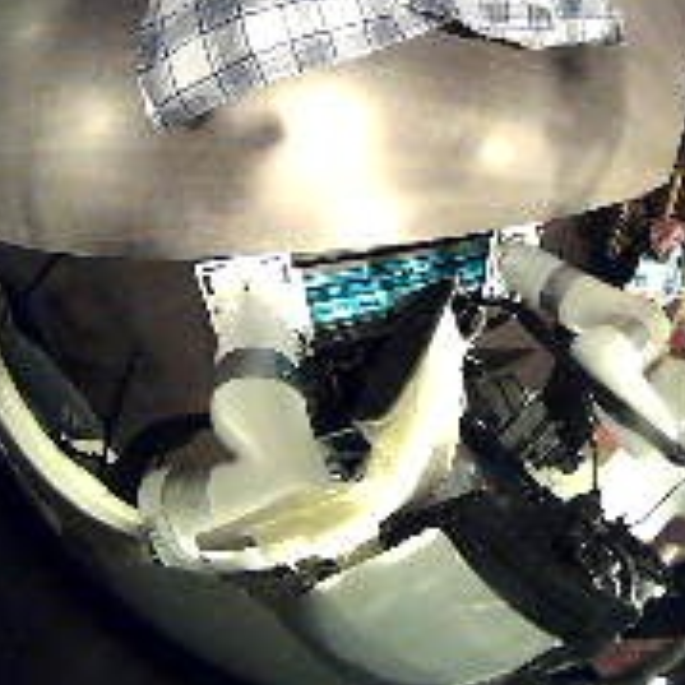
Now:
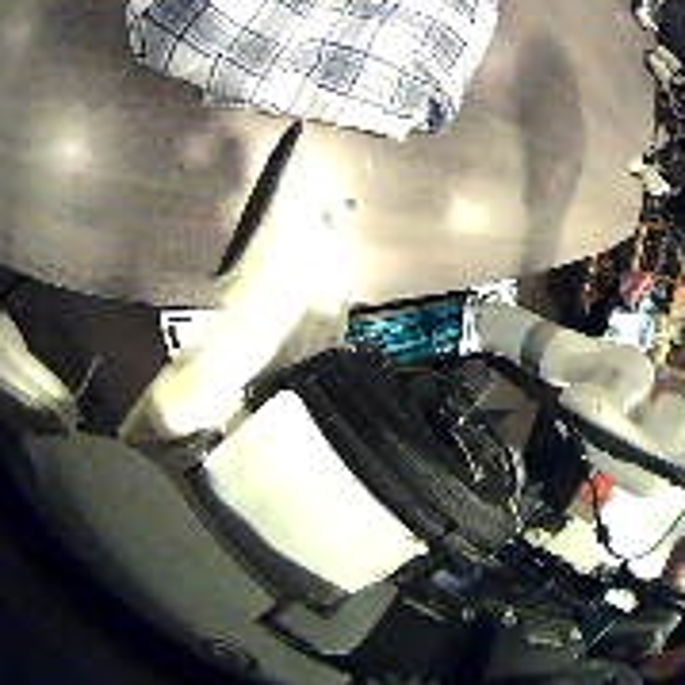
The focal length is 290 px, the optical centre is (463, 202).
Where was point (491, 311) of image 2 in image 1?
[514, 254]
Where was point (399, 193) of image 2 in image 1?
[428, 137]
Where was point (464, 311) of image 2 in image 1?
[488, 253]
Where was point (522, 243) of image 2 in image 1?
[553, 187]
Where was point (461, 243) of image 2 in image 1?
[491, 188]
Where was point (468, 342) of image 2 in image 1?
[491, 283]
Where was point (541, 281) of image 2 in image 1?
[569, 224]
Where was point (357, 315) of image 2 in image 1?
[389, 257]
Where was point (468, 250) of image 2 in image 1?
[498, 195]
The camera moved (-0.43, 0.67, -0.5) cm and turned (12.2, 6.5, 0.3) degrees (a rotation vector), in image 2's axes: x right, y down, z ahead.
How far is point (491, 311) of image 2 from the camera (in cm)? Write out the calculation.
Same point in image 1: (514, 254)
Lens distortion: small
Corrected for the turn = (514, 254) rotated by (-12.2, -6.5, -0.3) degrees = (483, 320)
Disparity in y = 320 - 311 = 9 px, too small to triangulate
Depth: about 50.9 cm
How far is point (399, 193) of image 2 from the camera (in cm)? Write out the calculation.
Same point in image 1: (428, 137)
Lens distortion: small
Corrected for the turn = (428, 137) rotated by (-12.2, -6.5, -0.3) degrees = (395, 199)
Disparity in y = 199 - 193 = 6 px, too small to triangulate
Depth: about 30.9 cm
